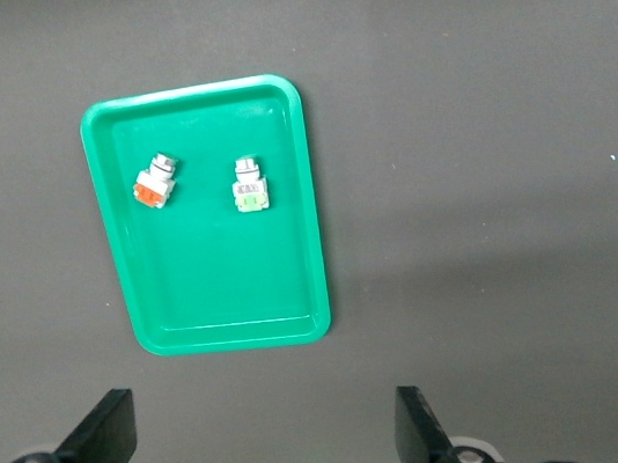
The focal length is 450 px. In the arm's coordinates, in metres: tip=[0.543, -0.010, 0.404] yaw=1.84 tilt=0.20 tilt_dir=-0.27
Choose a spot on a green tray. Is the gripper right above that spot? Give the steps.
Green tray: at (218, 278)
Where the gripper would land: (320, 212)
Error right in the picture ≈ -0.136 m
Error up in the picture ≈ -0.087 m
Picture right, in the arm's axes = (cos(yaw), sin(yaw)) = (cos(1.84), sin(1.84)) = (-0.266, 0.964)
Picture up, in the arm's axes = (-sin(yaw), cos(yaw)) = (-0.964, -0.266)
Move = error right · picture right + error up · picture up = -0.136 · (-0.266, 0.964) + (-0.087) · (-0.964, -0.266) = (0.120, -0.108) m
New position = tip + move = (0.543, -0.010) + (0.120, -0.108) = (0.663, -0.118) m
Length of the move = √(0.120² + (-0.108)²) = 0.161 m
Lined up (within 0.02 m)? 0.161 ≥ 0.02, so no
